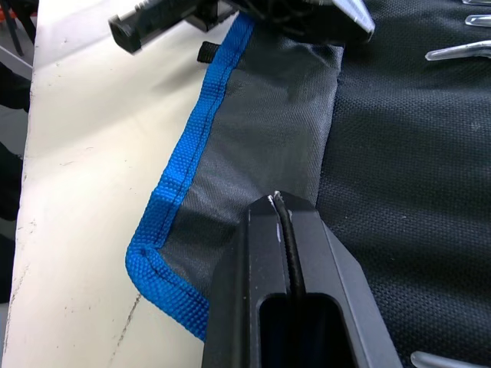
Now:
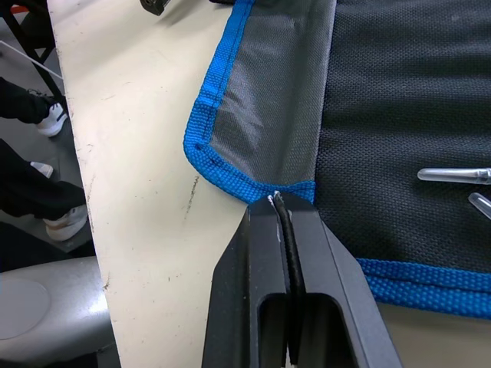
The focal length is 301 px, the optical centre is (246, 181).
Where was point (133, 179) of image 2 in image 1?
[67, 283]
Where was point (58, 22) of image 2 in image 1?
[41, 63]
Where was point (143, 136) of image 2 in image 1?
[91, 225]
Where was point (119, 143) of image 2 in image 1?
[63, 229]
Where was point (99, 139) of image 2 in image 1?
[44, 218]
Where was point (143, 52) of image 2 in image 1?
[116, 113]
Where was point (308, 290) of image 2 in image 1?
on the gripper
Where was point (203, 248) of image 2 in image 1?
out of view
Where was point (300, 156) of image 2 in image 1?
hidden
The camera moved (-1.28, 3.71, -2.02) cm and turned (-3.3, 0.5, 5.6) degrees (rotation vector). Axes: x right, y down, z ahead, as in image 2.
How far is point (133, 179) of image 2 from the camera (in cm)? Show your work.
Match in image 1: (67, 283)
Lens distortion: small
Without the rotation = (67, 283) rotated by (3.3, -0.5, -5.6) degrees = (77, 281)
Disparity in y = 281 - 179 = 102 px
Pixels from centre = 281 - 181 = 100 px
Depth = (focal length * move down - pixels from centre * move ahead) / disparity = (301 * 3.71 - 100 * (-2.02)) / 102 = (1116.71 - (-202)) / 102 = 1318.71 / 102 = 12.9 cm
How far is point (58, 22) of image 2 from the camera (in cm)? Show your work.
Match in image 1: (41, 63)
Lens distortion: small
Without the rotation = (41, 63) rotated by (3.3, -0.5, -5.6) degrees = (21, 63)
Disparity in y = 63 - 22 = 41 px
Pixels from centre = 63 - 181 = -118 px
Depth = (focal length * move down - pixels from centre * move ahead) / disparity = (301 * 3.71 - (-118) * (-2.02)) / 41 = (1116.71 - 238.36) / 41 = 878.35 / 41 = 21.4 cm
